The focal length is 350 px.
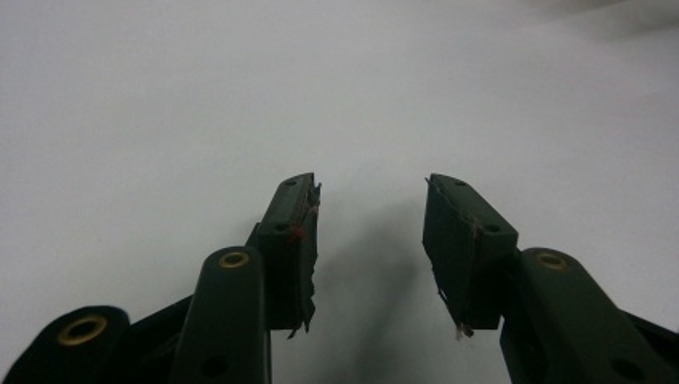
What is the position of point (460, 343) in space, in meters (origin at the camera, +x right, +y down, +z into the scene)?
(0.037, 0.046, 0.105)

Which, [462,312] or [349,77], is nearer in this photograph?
[462,312]

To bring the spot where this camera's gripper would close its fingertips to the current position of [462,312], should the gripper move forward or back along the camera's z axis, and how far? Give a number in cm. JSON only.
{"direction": "back", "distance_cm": 3.7}

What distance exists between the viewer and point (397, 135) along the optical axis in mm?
151

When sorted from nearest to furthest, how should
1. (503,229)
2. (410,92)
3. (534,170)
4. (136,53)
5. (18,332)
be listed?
(503,229)
(18,332)
(534,170)
(410,92)
(136,53)

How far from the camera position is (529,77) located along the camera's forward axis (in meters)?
0.17

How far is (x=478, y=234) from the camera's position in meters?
0.07

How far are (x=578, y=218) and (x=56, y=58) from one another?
10.45 inches

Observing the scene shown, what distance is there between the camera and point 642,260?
0.12 meters

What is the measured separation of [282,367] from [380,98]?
0.392 feet

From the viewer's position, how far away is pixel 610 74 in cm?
16.8

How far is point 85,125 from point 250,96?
7.7 cm

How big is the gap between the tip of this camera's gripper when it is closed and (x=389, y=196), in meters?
0.02

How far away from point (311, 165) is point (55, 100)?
5.40 inches

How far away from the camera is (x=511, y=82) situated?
16.7cm

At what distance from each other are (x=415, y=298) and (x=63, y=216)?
0.448ft

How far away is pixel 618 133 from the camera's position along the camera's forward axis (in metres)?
0.15

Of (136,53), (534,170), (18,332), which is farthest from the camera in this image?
(136,53)

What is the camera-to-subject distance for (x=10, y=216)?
0.14 meters

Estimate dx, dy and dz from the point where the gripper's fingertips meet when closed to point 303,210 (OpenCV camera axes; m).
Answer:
(-0.018, -0.003, -0.032)

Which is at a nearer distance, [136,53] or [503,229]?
[503,229]

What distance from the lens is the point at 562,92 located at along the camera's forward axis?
163 millimetres

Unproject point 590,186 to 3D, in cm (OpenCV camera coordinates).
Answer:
(9.7, -0.2, 13.4)

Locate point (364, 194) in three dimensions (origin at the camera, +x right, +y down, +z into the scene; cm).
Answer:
(1.0, 0.1, 13.5)

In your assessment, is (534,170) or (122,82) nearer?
(534,170)

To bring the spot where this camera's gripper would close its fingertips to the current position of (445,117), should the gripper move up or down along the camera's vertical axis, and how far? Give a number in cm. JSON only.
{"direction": "up", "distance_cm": 4.1}

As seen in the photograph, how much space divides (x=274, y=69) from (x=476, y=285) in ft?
0.48
